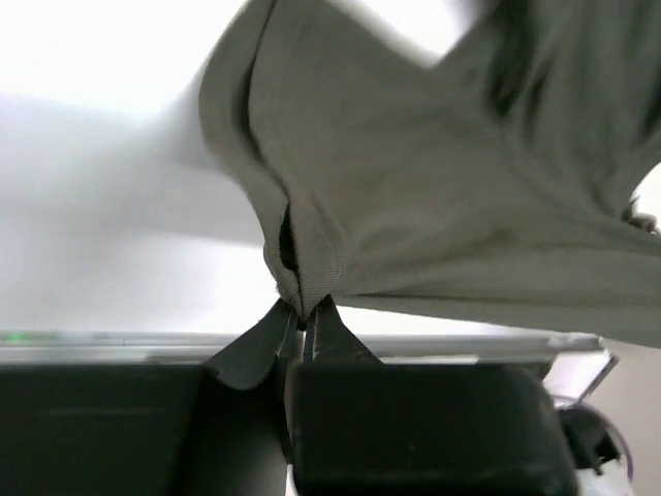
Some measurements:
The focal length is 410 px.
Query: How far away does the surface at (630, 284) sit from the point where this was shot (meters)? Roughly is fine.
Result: 0.36 m
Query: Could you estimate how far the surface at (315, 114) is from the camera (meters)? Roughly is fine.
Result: 0.27 m
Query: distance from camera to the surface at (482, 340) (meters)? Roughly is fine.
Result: 0.53 m
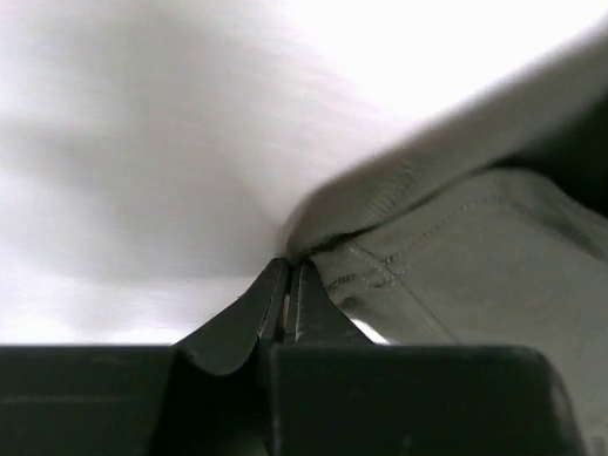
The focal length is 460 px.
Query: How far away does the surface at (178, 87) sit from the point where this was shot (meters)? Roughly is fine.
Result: 0.10 m
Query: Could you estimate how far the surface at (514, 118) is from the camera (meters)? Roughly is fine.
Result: 0.12 m
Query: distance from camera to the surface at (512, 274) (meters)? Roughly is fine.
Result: 0.16 m
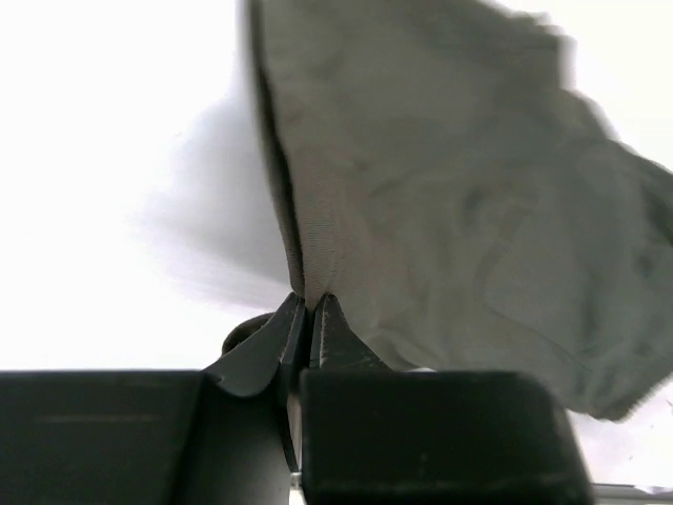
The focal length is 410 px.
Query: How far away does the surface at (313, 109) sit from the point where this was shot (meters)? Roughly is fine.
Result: 0.24 m
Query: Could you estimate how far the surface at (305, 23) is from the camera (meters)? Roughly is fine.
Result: 0.22 m
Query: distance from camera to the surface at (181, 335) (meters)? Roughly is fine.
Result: 0.31 m
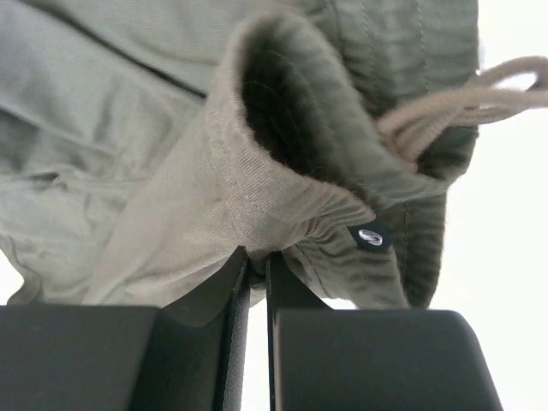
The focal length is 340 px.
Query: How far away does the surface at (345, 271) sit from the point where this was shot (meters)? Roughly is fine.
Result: 0.15 m
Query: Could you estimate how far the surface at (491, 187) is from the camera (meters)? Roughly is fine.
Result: 0.14 m
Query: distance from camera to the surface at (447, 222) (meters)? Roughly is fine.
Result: 0.16 m
